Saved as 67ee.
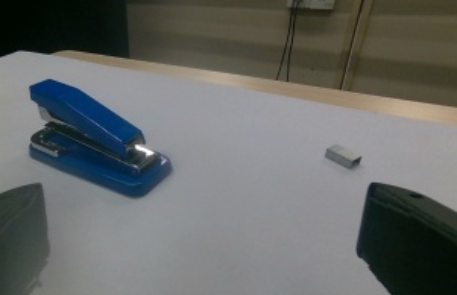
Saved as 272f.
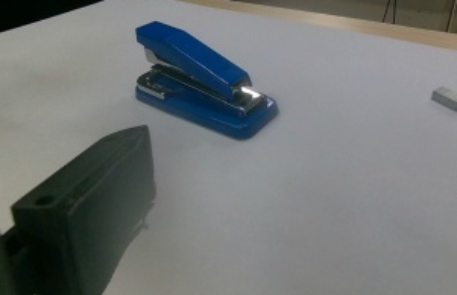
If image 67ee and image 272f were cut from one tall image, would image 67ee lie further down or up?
up
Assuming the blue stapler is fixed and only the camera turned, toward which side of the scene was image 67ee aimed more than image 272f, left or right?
right
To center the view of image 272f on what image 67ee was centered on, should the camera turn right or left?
right
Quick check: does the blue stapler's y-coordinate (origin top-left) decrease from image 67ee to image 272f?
yes
